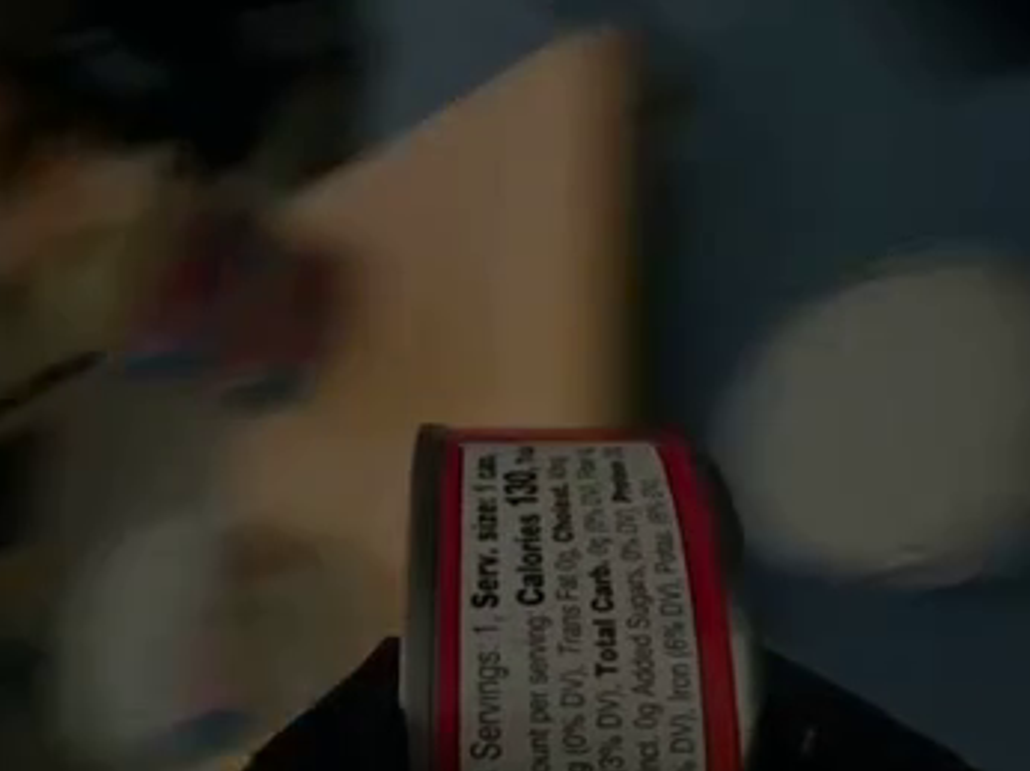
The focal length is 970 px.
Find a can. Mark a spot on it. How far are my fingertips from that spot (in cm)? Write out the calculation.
Where the fingertips would meet: at (601, 683), depth ~ 11.0 cm
Can: at (576, 665), depth ~ 8.6 cm
Forward = object depth - fingertip depth = 8.6 - 11.0 = -2.4 cm
Right of the fingertips ~ -0.4 cm
Down from the fingertips ~ -0.6 cm
Distance = sqrt(forward**2 + right**2 + down**2) = sqrt((-2.4)**2 + (-0.4)**2 + (-0.6)**2) = 2.5 cm
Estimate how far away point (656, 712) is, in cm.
8.4
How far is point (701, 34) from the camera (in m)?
0.356
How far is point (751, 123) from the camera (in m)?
0.329
